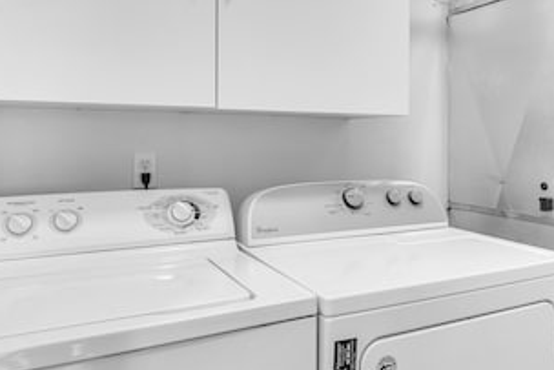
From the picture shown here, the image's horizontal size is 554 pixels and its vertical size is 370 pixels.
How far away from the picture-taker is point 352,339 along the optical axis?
1.15m

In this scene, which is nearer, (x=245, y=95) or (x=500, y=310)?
(x=500, y=310)

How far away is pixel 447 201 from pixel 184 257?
1275 millimetres

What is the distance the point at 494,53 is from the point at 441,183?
0.64m

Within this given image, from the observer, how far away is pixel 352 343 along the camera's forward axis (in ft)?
3.77

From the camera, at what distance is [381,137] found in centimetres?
216

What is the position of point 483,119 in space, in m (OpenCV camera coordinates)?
(0.87, -0.28, 2.04)

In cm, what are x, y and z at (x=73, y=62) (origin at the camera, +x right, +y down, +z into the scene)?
(-49, -31, 138)

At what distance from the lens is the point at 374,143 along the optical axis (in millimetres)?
2153

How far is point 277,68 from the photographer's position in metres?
1.56

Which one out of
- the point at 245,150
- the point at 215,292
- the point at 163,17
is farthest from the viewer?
the point at 245,150

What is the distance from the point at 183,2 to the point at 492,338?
1215 millimetres

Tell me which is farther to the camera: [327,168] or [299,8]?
[327,168]

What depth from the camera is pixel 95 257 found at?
1505 mm

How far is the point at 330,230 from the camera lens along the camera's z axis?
68.3 inches

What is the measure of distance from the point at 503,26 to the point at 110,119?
4.91 ft

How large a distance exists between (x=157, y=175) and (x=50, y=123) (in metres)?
0.36

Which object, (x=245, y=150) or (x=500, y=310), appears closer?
(x=500, y=310)

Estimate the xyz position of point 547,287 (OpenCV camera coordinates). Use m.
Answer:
(0.76, 0.29, 1.37)

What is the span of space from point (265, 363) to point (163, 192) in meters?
0.72

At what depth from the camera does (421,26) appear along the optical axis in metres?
2.20

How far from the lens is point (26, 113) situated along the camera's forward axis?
172 centimetres

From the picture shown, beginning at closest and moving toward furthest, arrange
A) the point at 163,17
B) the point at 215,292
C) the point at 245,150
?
the point at 215,292 → the point at 163,17 → the point at 245,150
